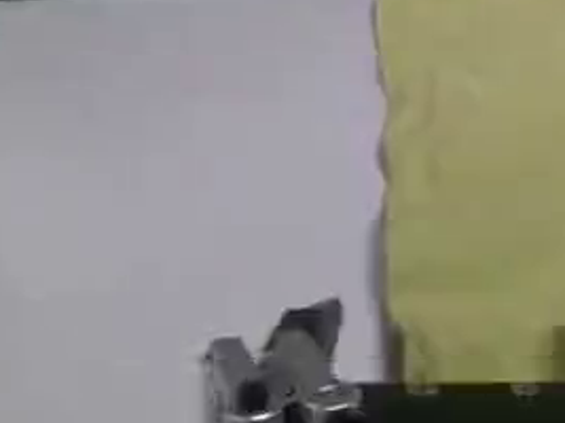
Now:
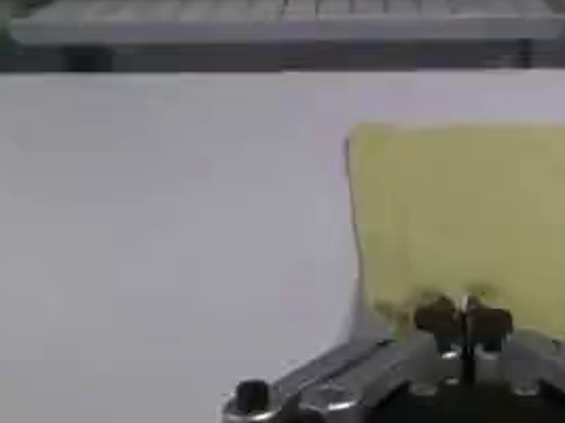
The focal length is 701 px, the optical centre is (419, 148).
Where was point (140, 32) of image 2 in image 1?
out of view
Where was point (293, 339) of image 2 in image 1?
[315, 265]
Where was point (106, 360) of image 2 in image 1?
[81, 307]
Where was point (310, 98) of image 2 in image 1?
[315, 1]
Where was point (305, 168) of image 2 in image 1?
[316, 72]
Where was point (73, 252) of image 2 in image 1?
[41, 184]
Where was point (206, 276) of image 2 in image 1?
[203, 198]
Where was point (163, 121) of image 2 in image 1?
[148, 37]
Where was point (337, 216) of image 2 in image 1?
[358, 121]
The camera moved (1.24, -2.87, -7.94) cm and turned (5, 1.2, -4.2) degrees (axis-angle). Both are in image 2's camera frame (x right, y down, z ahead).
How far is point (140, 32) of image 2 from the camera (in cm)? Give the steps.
In image 1: out of view, so can't triangulate
Depth by eye ≈ 110.1 cm
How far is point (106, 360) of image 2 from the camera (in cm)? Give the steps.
In image 1: (81, 307)
Lens distortion: small
Corrected for the turn = (81, 307) rotated by (-5, -1.2, 4.2) degrees = (41, 348)
Parallax in x = 41 − 106 = -65 px
Pixels from centre = 41 − 419 = -378 px
Depth = (focal length × move right − pixels from centre × move ahead) ÷ parallax = (701 × 1.24 − (-378) × (-7.94)) ÷ (-65) = (869.24 − 3001.32) ÷ (-65) = -2132.08 ÷ (-65) = 32.8 cm
